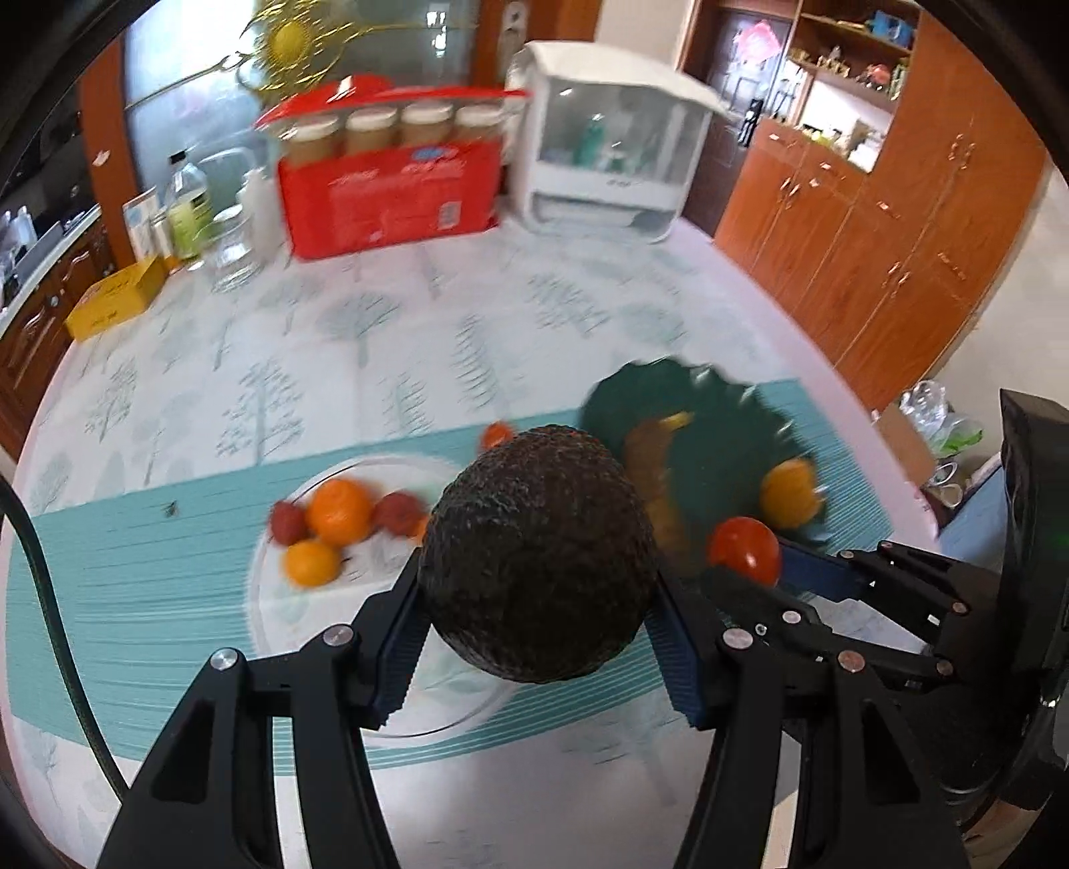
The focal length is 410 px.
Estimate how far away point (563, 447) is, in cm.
9.9
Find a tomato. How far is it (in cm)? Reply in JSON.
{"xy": [743, 544], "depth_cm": 15.2}
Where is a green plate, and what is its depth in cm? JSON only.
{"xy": [721, 456], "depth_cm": 33.4}
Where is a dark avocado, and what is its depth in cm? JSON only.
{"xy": [540, 553], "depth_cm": 8.1}
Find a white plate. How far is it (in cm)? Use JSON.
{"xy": [451, 698], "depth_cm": 21.0}
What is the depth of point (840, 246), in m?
1.261
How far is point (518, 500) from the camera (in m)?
0.086
